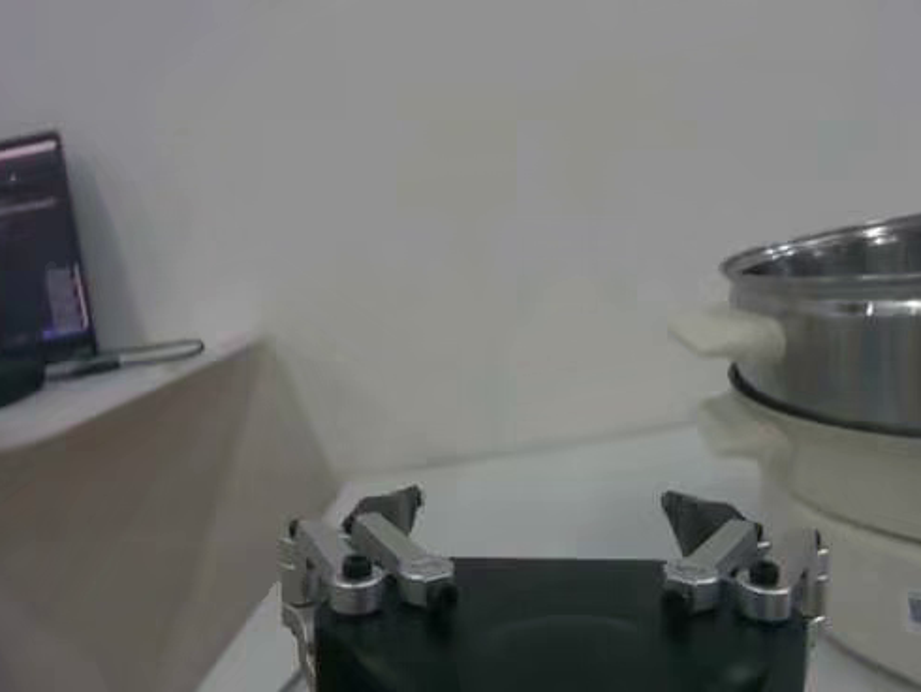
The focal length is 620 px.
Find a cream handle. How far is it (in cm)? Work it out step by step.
Position in the image: (724, 331)
Edge pixels: (673, 333), (782, 333)
Size in pixels = 782 - 673 = 109 px
Real size ≈ 6.3 cm
Depth = focal length * real size / size in pixels = 620 * 6.3 / 109 = 35.8 cm
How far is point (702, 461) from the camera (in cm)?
62.6
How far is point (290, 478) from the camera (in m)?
0.780
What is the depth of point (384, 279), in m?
0.729
